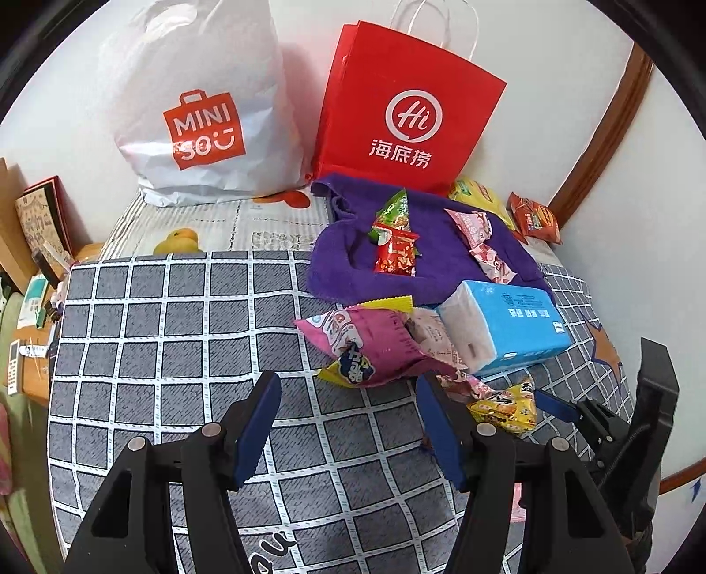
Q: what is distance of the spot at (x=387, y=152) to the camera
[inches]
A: 13.7in.
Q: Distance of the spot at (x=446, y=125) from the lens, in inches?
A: 12.2in.
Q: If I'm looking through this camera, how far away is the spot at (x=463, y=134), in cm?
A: 32.1cm.
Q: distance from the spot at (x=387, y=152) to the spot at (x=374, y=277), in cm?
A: 22.5cm.
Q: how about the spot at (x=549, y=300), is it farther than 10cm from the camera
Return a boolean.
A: True
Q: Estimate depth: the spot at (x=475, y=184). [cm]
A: 48.2cm.
